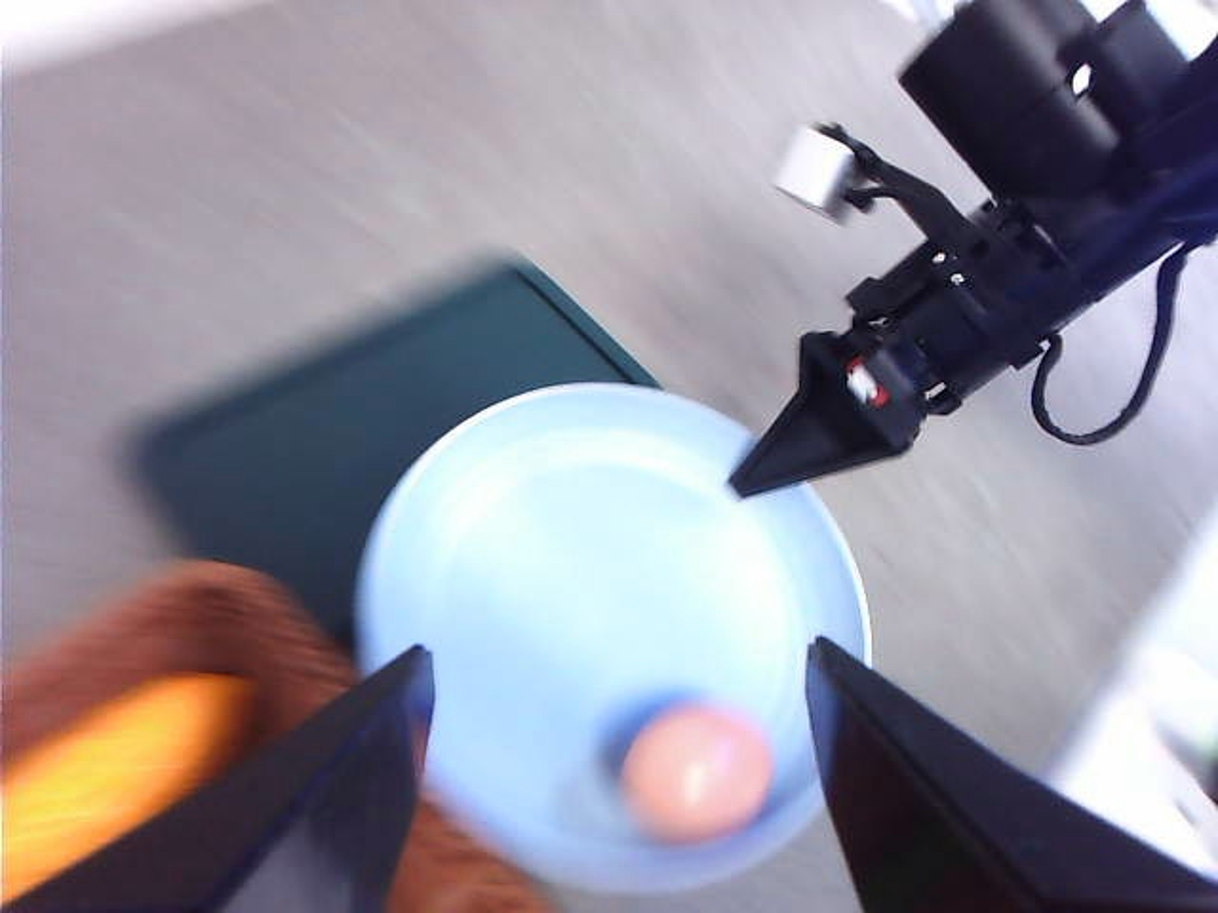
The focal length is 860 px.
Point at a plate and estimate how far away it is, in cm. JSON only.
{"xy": [581, 569], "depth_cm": 33.9}
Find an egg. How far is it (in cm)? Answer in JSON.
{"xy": [699, 761], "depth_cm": 28.9}
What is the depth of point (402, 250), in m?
0.574
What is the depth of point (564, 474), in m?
0.351
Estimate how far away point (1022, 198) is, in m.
0.303
